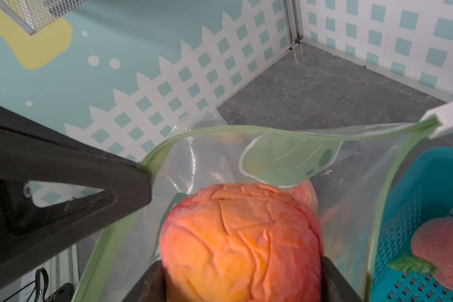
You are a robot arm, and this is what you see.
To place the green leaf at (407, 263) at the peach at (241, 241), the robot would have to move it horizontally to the left in the image.
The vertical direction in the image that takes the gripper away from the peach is down.
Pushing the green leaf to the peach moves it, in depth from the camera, closer
